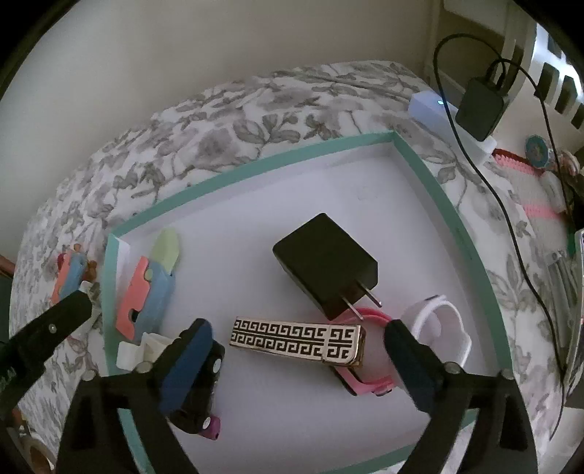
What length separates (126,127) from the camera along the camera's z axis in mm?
329

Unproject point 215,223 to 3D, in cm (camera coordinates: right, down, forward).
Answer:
(-6.9, -2.9, 18.3)

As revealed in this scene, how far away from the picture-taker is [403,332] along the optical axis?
0.086 meters

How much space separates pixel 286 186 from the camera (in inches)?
7.33

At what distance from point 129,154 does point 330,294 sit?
381mm

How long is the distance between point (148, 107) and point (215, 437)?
0.548 metres

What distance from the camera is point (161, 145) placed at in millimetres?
251

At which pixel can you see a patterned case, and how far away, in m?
[296, 341], 0.113 m

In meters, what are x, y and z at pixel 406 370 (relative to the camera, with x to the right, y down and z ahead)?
(0.045, 0.046, 0.075)

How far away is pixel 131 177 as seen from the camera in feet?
0.779

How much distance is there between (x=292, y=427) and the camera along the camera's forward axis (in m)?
0.119

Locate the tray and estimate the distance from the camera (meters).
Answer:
(281, 153), 0.166 meters

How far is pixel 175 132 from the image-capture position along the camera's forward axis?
258 mm

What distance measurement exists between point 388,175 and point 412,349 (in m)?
0.155

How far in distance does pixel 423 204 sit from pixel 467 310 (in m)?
0.093

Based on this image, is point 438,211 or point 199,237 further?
point 199,237

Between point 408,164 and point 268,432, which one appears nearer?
point 268,432

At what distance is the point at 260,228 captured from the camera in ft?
0.574

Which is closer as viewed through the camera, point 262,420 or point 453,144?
point 262,420
